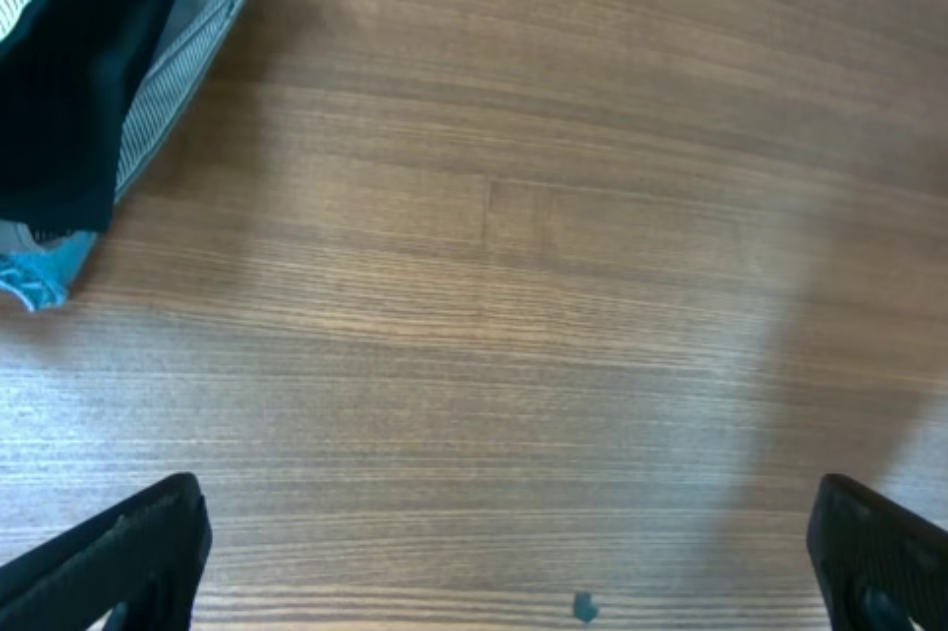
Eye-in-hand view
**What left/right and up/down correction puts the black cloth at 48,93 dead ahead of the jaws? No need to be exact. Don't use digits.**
Left by fifteen centimetres, up by four centimetres

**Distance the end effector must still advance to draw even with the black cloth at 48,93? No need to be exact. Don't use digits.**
Fourteen centimetres

